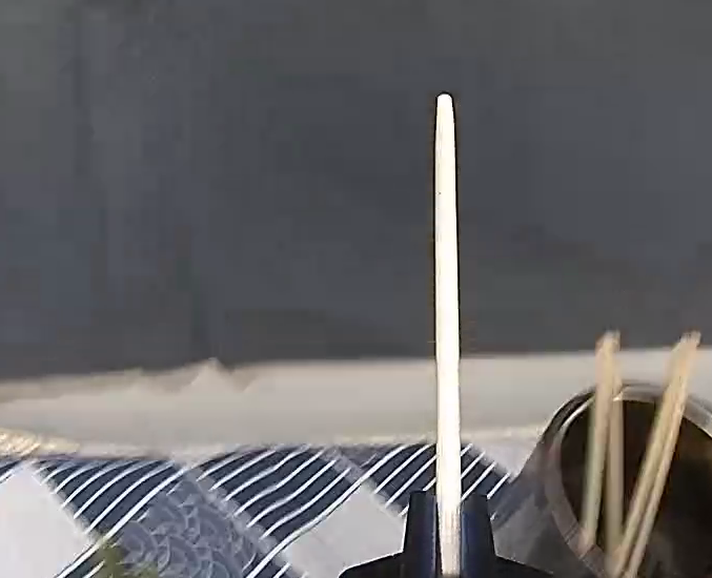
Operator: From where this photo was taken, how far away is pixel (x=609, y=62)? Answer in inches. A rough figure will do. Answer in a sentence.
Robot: I'd say 12in.
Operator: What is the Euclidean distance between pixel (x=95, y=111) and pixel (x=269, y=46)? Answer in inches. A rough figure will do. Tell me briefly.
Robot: 4in or so.
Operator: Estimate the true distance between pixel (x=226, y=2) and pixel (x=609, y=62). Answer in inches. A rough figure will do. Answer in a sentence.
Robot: My estimate is 8in.
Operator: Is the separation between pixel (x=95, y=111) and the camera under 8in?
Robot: no
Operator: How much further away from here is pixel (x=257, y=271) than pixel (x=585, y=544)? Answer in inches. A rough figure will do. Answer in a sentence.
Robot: My estimate is 7in.
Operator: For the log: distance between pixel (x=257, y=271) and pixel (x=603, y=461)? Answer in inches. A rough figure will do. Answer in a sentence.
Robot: The distance is about 9in.
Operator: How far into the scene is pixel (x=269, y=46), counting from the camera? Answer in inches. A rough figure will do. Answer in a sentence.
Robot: The camera is 11in from pixel (x=269, y=46).
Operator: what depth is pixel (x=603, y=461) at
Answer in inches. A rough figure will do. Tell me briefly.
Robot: 10in from the camera.
